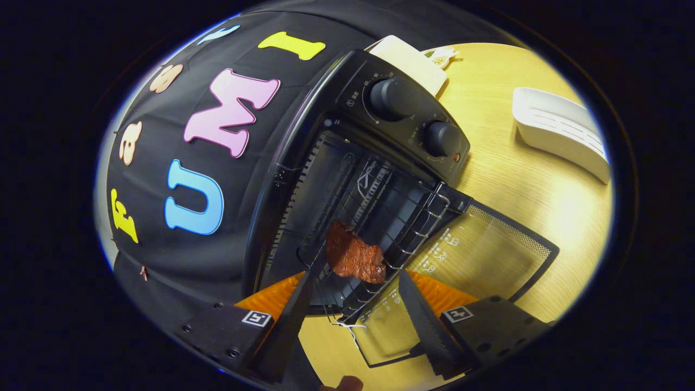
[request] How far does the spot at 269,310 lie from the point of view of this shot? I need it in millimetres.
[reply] roughly 77 mm
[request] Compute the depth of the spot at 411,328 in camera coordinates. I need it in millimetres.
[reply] roughly 167 mm
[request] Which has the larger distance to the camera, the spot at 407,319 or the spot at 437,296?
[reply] the spot at 407,319
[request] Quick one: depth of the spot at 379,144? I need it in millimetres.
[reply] roughly 128 mm
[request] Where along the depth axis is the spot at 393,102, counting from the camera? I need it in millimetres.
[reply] roughly 98 mm
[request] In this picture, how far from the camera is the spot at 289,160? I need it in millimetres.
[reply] roughly 111 mm
